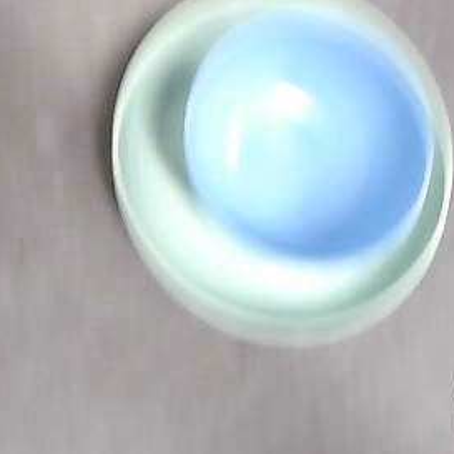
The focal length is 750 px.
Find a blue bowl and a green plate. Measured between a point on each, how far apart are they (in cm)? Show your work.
Blue bowl: pixel (308, 128), depth ≈ 45.7 cm
Green plate: pixel (260, 295), depth ≈ 42.9 cm
Offset in the image plane ≈ 10.3 cm
Depth offset = 45.7 - 42.9 = 2.8 cm
Total distance = √(offset in the image plane² + depth offset²) = √(10.3² + 2.8²) = 10.7 cm
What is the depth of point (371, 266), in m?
0.44
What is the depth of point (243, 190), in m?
0.44
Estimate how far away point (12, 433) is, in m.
0.40
